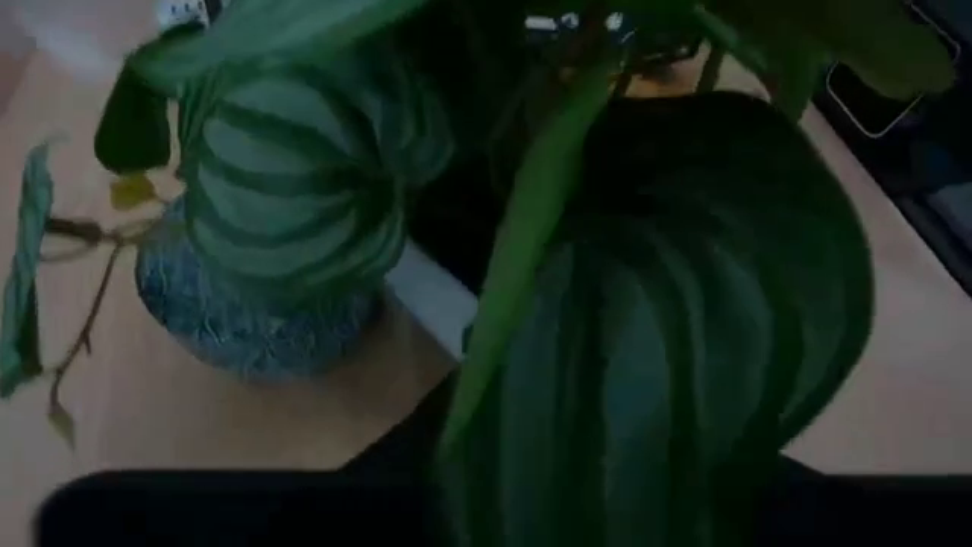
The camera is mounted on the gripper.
Measured left/right from the fingertips, the big leaf @ (22, 369) sits 0.15 m left.
Depth-wise, along the approach, the big leaf @ (22, 369) lies in front of the fingers by 0.03 m.
In the eye-in-hand camera, the up/down gap between the gripper's aim and the big leaf @ (22, 369) is 0.02 m down.
